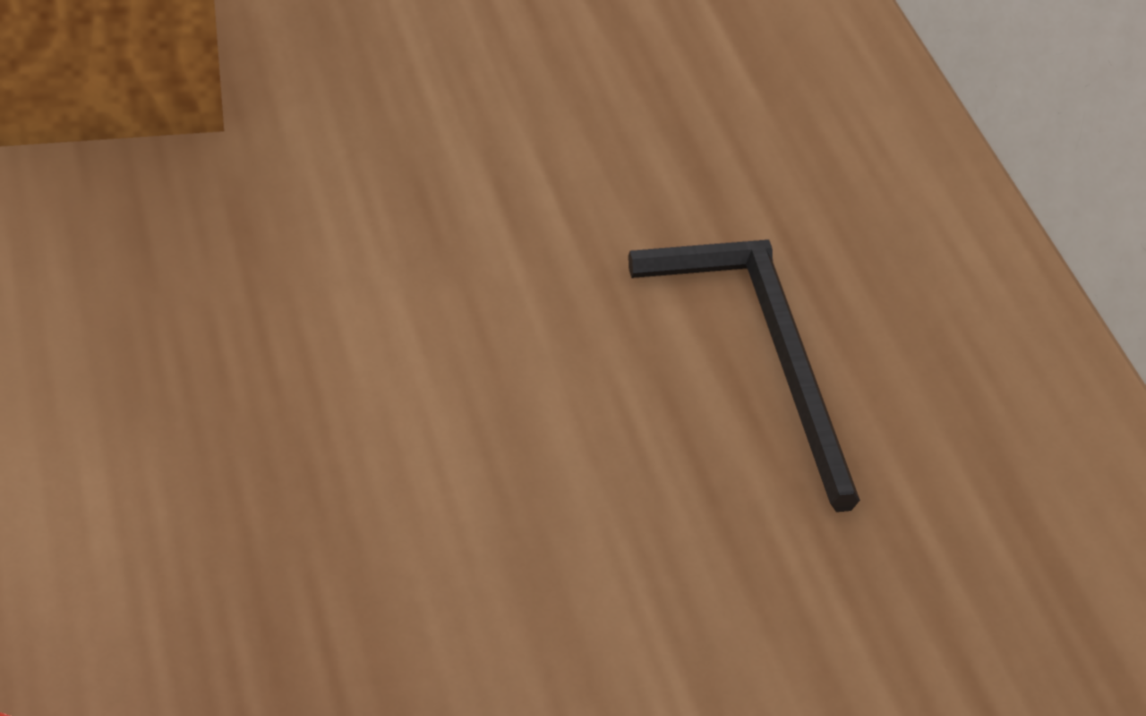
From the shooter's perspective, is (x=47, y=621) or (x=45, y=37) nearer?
(x=47, y=621)

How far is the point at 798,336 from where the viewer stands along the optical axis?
411 mm

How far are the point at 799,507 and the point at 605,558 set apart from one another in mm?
32

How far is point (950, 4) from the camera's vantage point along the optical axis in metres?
0.84

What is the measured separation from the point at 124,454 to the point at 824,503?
0.355 feet

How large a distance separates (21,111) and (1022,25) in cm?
41.7

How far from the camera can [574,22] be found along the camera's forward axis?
0.49 meters

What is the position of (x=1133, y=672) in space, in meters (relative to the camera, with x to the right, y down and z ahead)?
(0.080, 0.045, 0.361)

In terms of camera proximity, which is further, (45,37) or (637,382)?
(45,37)

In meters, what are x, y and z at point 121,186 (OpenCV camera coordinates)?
(-0.079, -0.030, 0.444)

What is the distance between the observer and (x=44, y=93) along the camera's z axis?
446 mm

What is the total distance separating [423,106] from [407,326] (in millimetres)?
64

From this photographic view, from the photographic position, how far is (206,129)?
45.6cm

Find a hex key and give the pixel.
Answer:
[781, 337]

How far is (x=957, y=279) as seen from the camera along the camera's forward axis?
43.0cm

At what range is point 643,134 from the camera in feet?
1.51

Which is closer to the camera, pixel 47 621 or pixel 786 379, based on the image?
pixel 47 621

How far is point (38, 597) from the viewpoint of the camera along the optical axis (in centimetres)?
36.7
